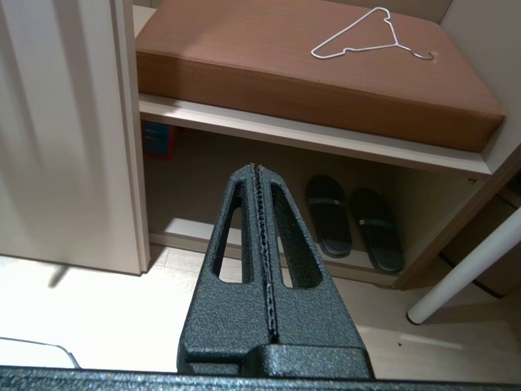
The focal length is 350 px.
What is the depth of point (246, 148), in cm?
112.5
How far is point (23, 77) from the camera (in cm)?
50.7
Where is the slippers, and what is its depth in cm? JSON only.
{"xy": [379, 230], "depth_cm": 91.5}
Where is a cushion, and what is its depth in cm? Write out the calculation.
Pixel: (252, 60)
Opposite edges: (142, 30), (492, 93)
Span in the image = √((492 − 142)² + (93 − 30)²) = 356 px
Actual span ≈ 66.2 cm
Depth = focal length × actual span ÷ span in the image = 350 × 66.2 ÷ 356 = 65.1 cm
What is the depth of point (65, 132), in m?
0.573
